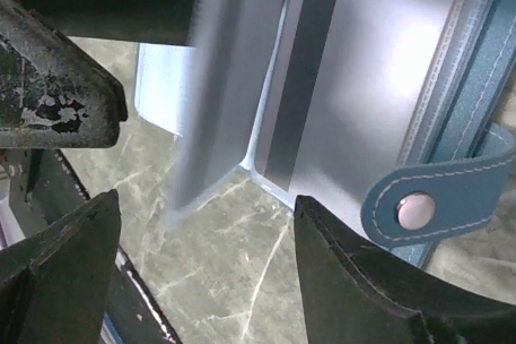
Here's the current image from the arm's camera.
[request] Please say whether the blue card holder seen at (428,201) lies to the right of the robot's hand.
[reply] yes
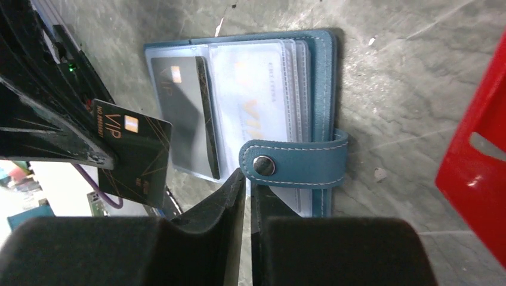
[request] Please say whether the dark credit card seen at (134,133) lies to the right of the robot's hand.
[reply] no
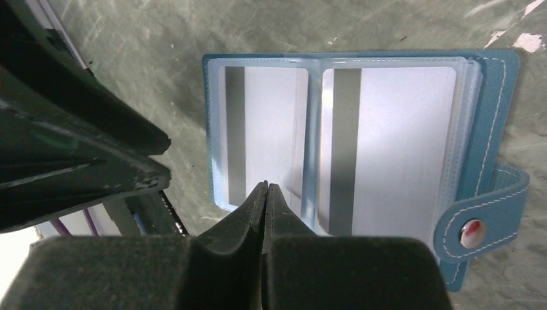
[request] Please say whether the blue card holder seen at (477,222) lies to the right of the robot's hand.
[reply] yes
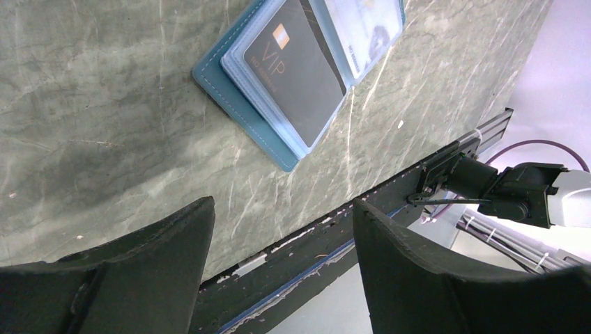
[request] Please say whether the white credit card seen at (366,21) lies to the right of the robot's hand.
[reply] yes
